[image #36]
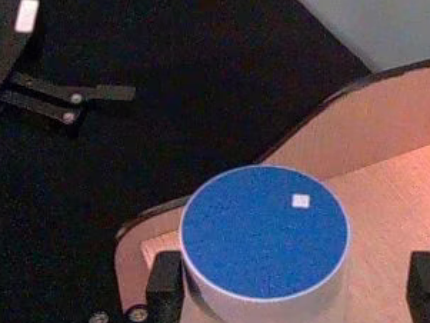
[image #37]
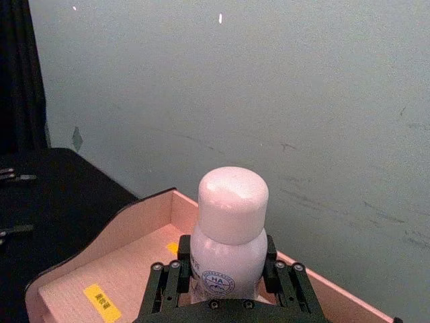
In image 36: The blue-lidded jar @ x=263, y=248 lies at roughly 6.1 inches from the camera.
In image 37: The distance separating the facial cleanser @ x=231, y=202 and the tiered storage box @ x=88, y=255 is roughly 9.7 inches.
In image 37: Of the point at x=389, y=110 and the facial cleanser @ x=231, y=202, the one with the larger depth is the point at x=389, y=110.
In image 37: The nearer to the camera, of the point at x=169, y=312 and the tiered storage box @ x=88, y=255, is the point at x=169, y=312.
